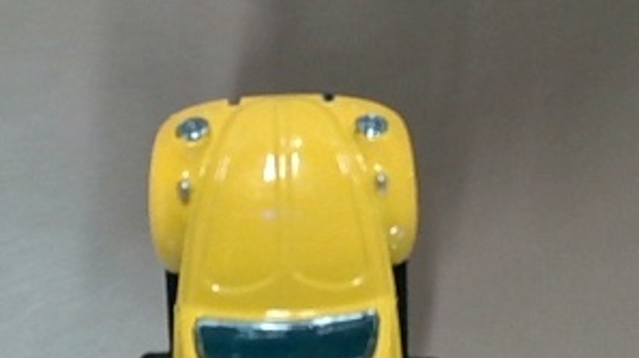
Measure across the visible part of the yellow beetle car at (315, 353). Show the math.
True size ≈ 3.8 cm
Edge pixels: (172, 353), (402, 353)
Size in pixels = 402 - 172 = 230 px
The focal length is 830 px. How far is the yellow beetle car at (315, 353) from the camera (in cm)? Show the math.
Depth = focal length × true size / size in pixels = 830 × 3.8 / 230 = 13.7 cm
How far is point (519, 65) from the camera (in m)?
0.22
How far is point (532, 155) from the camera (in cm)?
22.3
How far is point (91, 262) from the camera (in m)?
0.21
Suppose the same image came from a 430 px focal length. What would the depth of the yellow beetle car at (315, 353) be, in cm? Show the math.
Depth = focal length × true size / size in pixels = 430 × 3.8 / 230 = 7.1 cm
